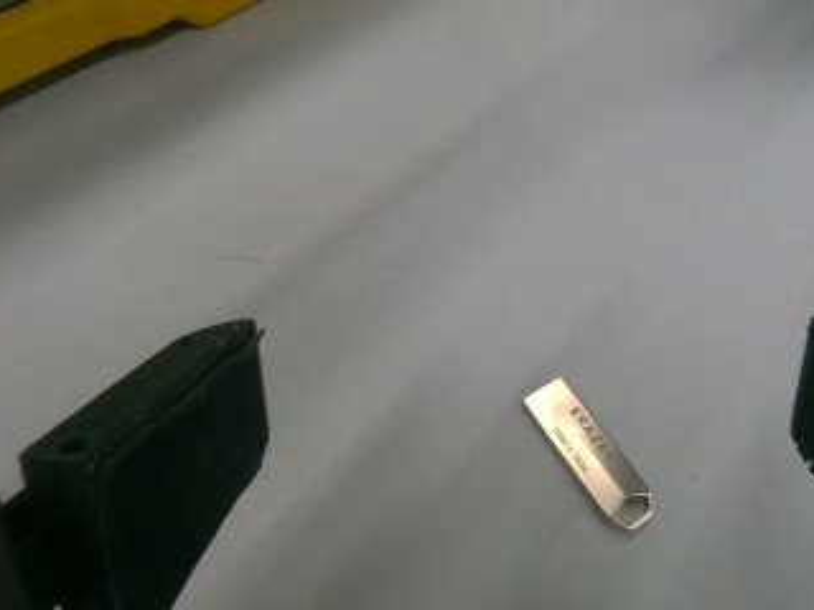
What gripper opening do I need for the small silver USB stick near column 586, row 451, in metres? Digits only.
0.013
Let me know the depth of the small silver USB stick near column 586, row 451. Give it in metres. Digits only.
0.130
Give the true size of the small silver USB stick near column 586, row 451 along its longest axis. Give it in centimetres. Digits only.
3.9
